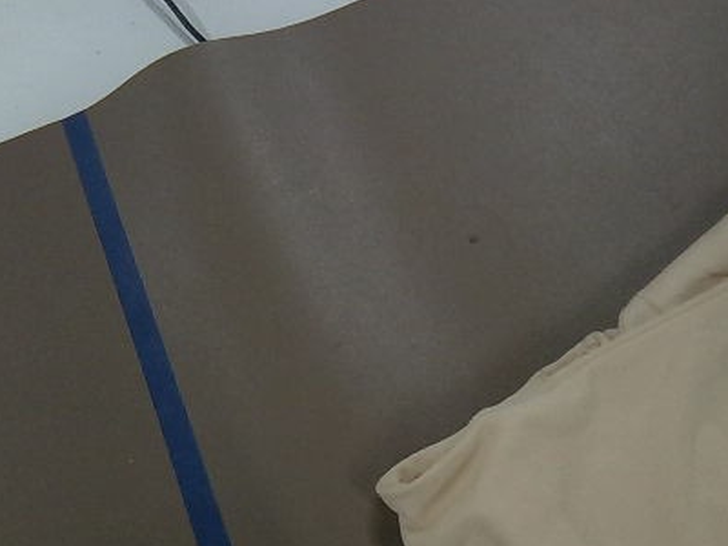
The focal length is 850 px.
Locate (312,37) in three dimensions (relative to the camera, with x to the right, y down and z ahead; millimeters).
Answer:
(-21, -95, 346)

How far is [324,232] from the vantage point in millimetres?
310

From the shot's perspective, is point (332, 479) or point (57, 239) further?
point (57, 239)

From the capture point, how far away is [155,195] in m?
0.323

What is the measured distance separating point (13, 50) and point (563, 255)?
13.94 inches

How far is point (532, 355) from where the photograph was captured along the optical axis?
0.933 feet

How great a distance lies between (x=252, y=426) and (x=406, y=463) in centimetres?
5.4

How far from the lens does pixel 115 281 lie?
31.1 cm

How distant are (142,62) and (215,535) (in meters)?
0.299

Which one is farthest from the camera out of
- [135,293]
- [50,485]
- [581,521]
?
[135,293]

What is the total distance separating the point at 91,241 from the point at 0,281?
1.44 inches

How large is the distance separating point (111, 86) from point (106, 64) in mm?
16

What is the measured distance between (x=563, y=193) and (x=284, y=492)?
0.472 feet

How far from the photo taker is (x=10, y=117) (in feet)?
1.548

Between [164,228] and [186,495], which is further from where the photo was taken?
[164,228]

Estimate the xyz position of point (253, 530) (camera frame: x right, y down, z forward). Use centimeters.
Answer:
(-3.6, 8.3, 27.0)

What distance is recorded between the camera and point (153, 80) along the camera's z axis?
13.49 inches

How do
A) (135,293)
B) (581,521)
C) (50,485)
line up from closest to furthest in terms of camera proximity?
(581,521) < (50,485) < (135,293)

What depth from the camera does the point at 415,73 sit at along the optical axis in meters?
0.334

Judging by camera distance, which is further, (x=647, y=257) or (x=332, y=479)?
(x=647, y=257)

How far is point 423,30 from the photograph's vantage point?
341mm

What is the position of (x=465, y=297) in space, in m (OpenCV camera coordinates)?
(0.035, 0.009, 0.295)

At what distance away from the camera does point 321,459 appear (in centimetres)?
27.7
